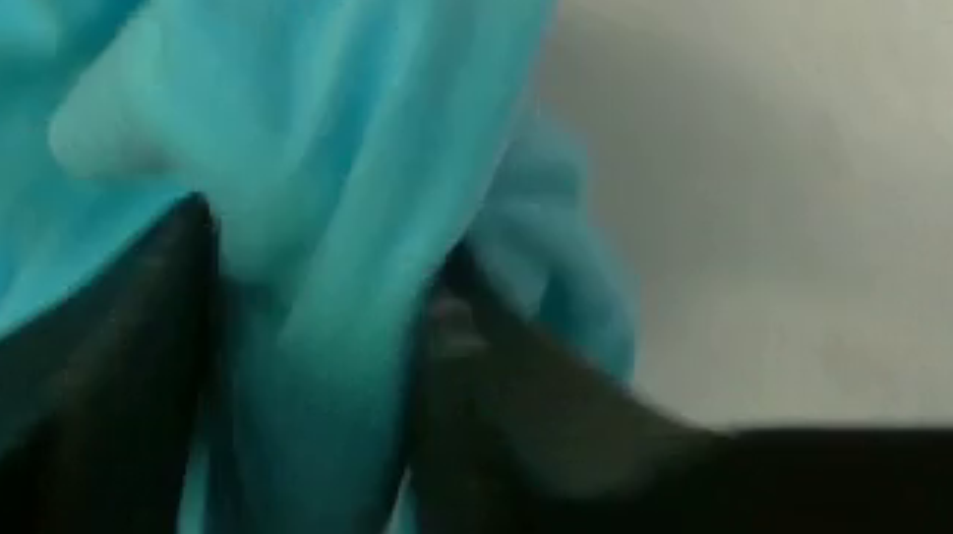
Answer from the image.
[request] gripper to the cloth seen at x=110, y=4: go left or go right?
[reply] left
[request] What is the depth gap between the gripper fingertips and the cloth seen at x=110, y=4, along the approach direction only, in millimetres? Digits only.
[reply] 35
